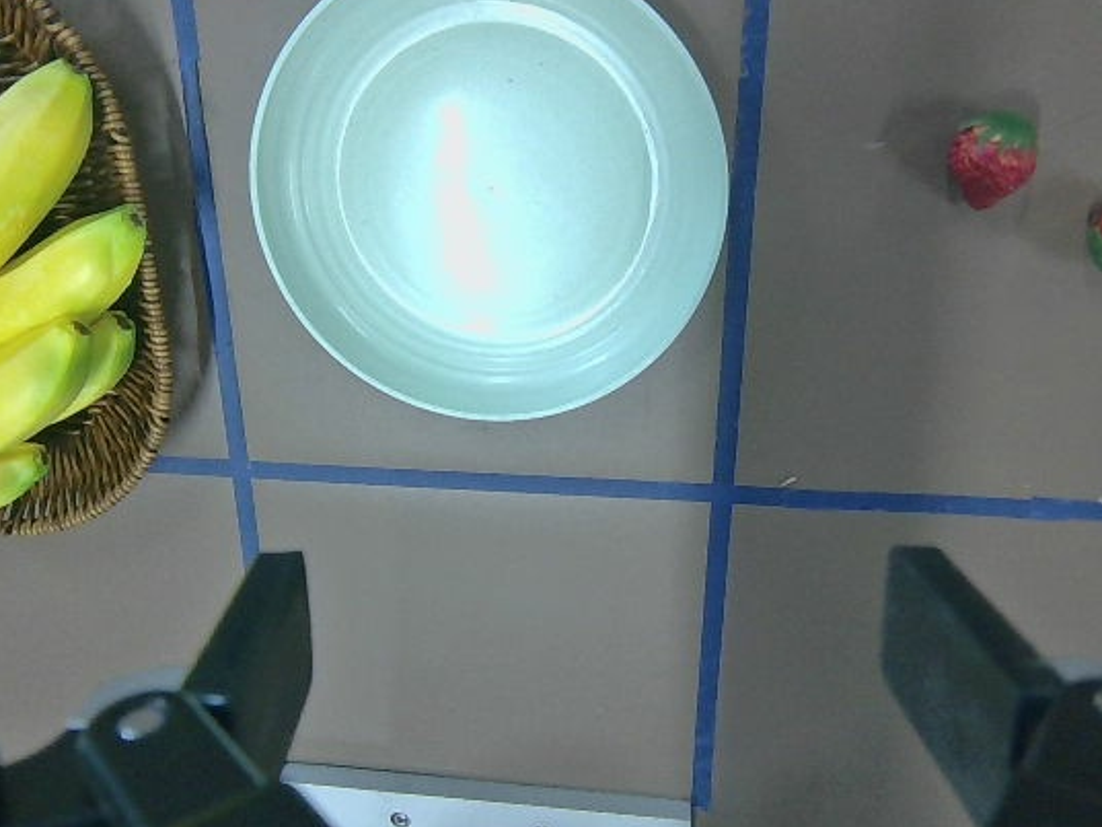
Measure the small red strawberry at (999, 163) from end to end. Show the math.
True size ≈ 3.1 cm
Edge pixels: (975, 117), (1014, 190)
Size in pixels = √((1014 - 975)² + (190 - 117)²) = 83 px
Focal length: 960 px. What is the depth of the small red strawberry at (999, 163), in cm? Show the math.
Depth = focal length × true size / size in pixels = 960 × 3.1 / 83 = 35.9 cm
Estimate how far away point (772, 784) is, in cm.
51.0
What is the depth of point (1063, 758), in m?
0.09
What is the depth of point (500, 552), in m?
0.48
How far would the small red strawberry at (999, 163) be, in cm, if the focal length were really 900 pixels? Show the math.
Depth = focal length × true size / size in pixels = 900 × 3.1 / 83 = 33.6 cm
